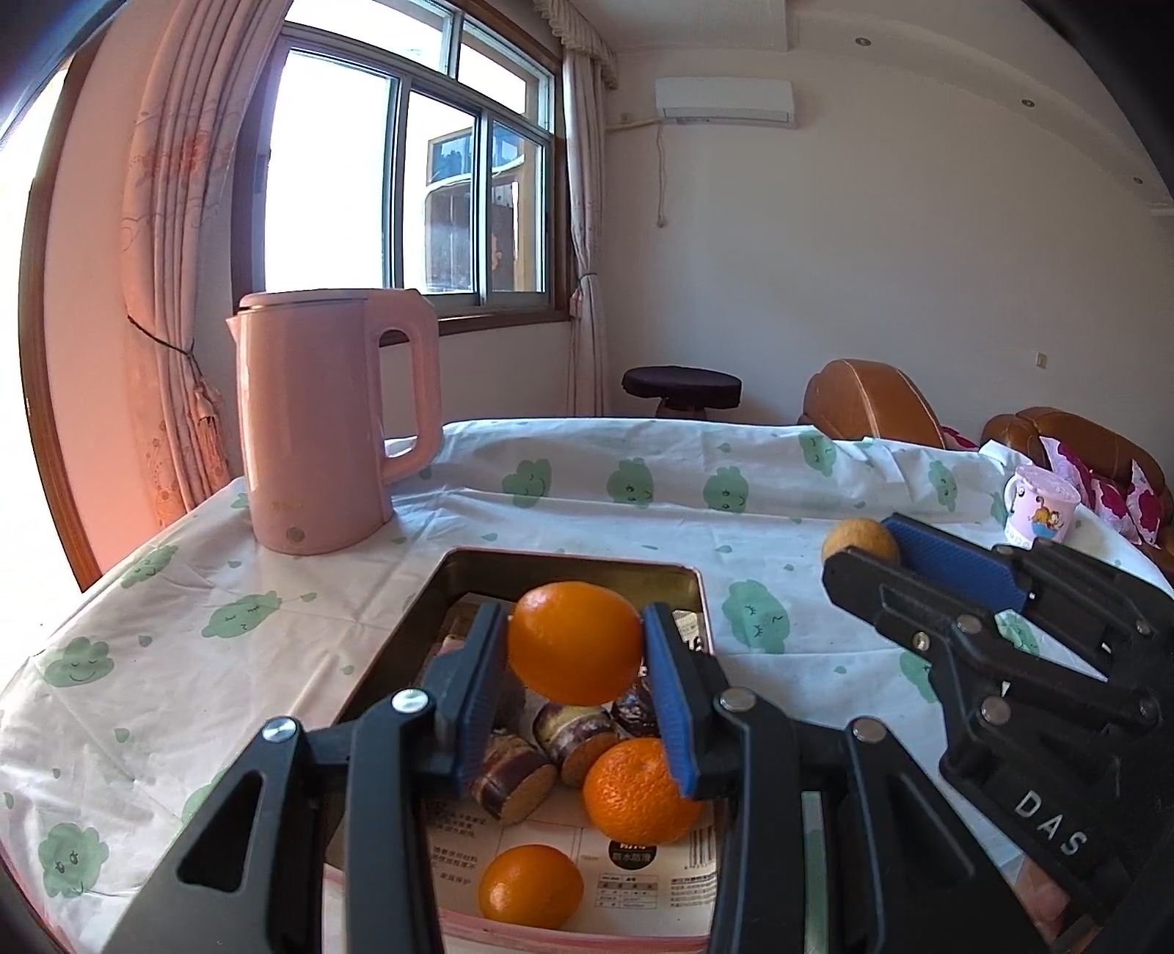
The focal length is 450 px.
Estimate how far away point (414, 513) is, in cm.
40.1
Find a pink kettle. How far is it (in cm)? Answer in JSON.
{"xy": [320, 468], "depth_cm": 31.8}
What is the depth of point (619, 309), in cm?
243.1
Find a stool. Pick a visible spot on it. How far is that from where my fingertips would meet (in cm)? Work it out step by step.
Where the fingertips would meet: at (573, 619), depth ≈ 13.1 cm
Stool: at (687, 392), depth ≈ 198.5 cm
Ahead = object depth - fingertip depth = 198.5 - 13.1 = 185.4 cm
Right of the fingertips ≈ 52.0 cm
Down from the fingertips ≈ -54.4 cm
Total distance = sqrt(ahead^2 + right^2 + down^2) = sqrt(185.4^2 + 52.0^2 + (-54.4)^2) = 200.1 cm
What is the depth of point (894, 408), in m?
1.121
